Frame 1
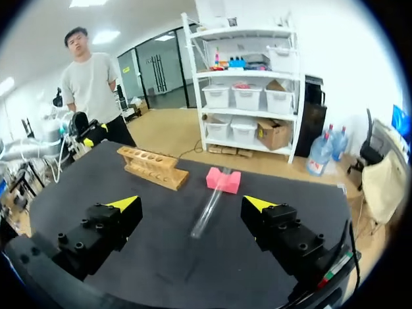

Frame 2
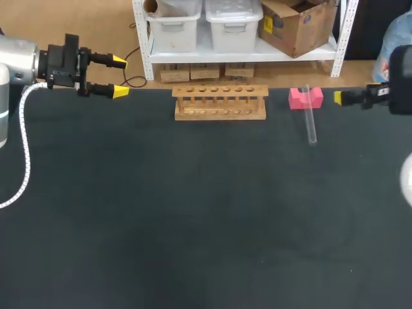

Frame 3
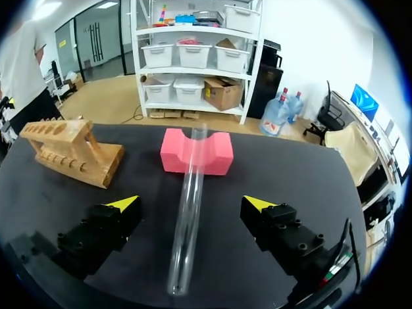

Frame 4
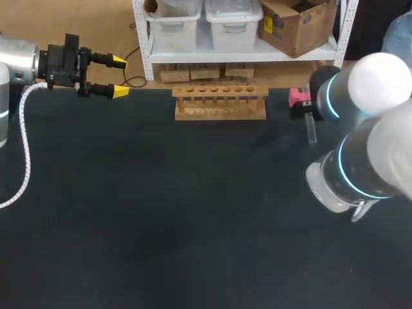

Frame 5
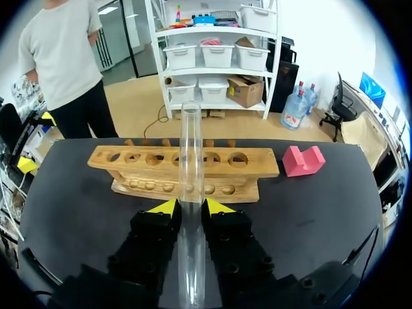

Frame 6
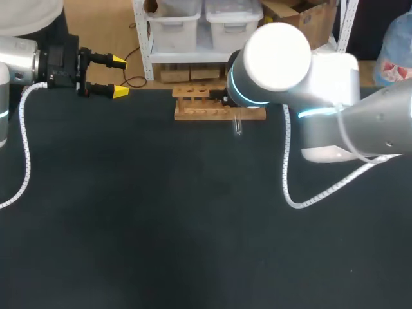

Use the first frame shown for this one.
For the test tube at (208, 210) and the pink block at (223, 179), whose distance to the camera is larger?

the pink block

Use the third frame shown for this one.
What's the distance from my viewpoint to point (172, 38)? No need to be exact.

4 feet

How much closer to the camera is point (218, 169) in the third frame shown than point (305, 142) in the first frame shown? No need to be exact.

4 feet

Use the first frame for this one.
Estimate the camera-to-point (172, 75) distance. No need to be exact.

11 feet

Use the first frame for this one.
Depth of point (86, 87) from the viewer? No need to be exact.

2 feet

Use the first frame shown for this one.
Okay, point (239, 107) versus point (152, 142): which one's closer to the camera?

point (239, 107)

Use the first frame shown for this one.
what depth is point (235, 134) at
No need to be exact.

5 feet

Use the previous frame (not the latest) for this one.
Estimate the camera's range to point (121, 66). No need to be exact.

8 feet

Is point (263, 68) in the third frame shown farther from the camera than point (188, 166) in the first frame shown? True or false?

true

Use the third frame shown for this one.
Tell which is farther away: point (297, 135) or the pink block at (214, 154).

point (297, 135)

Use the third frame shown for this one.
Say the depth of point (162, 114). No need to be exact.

5 feet

